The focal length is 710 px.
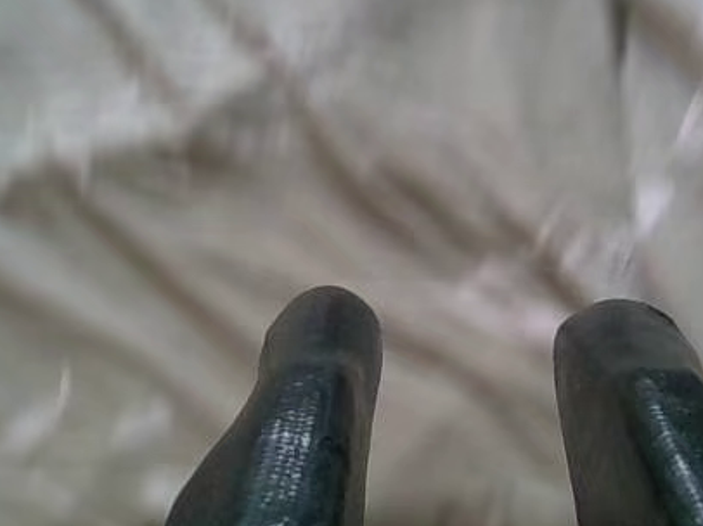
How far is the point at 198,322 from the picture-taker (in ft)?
1.236

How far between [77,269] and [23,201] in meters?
0.060

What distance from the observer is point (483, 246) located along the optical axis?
0.371 m

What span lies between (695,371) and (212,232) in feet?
1.145

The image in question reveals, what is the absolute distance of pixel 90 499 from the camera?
1.116 ft

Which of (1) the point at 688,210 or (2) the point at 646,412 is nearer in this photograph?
(2) the point at 646,412

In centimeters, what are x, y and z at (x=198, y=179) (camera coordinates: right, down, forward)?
(-8.8, -4.8, 41.6)

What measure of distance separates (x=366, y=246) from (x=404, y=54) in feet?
0.450

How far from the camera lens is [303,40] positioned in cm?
45.1

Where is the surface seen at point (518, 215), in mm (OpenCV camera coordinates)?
(90, -25, 369)

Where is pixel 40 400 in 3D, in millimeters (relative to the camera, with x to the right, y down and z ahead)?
(-160, 72, 370)

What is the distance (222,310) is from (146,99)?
15.4 cm

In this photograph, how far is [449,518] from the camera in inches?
12.38

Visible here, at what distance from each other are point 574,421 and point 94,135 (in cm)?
40.6

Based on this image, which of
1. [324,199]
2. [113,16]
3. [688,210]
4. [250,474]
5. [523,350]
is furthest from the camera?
[113,16]

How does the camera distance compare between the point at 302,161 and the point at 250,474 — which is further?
the point at 302,161

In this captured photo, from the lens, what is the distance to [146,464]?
344 mm

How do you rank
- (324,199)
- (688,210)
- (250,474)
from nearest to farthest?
(250,474), (688,210), (324,199)

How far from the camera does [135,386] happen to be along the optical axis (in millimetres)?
365

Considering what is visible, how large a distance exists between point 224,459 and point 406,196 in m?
0.333

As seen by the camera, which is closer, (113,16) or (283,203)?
(283,203)

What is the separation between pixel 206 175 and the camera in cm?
41.7

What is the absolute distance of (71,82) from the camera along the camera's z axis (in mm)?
470
